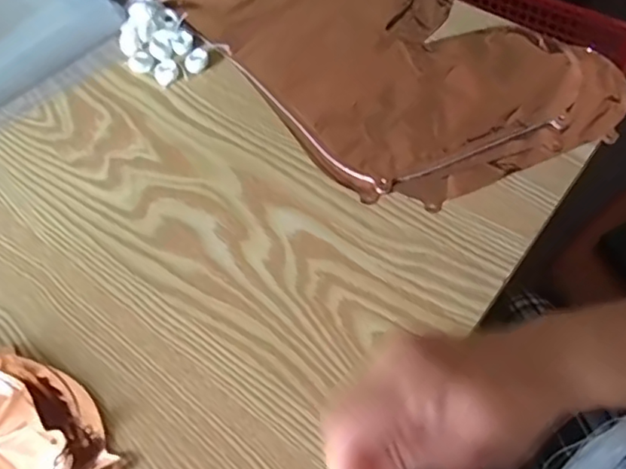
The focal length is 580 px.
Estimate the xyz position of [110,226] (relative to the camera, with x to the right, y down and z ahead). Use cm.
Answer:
(-15.2, -0.6, 44.9)

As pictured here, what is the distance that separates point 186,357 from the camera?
38.7cm

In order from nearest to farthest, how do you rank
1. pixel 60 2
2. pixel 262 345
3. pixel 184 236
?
pixel 262 345, pixel 184 236, pixel 60 2

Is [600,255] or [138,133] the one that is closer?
[138,133]

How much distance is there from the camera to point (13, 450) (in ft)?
1.181

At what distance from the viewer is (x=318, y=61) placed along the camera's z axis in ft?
1.655

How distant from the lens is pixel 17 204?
47.1 cm

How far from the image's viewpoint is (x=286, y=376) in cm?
37.1

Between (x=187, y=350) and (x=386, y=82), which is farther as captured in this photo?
(x=386, y=82)

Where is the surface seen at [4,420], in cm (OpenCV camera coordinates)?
(-18.7, 11.3, 37.1)

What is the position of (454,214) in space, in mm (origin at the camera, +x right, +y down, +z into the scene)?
(105, -15, 417)

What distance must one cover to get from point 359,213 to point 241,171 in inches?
4.06

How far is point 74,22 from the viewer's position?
1.864 ft

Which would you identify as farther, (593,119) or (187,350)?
(593,119)

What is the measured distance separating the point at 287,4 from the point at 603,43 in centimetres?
62.1

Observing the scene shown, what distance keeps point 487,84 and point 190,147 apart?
250 mm

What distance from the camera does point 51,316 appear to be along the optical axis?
1.372 feet

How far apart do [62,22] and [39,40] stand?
0.090ft

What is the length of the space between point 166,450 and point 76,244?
175 millimetres

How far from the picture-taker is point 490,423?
0.764 feet

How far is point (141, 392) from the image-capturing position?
379 millimetres

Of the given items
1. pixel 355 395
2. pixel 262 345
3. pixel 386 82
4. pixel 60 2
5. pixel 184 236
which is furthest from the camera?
pixel 60 2

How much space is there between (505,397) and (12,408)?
299 millimetres
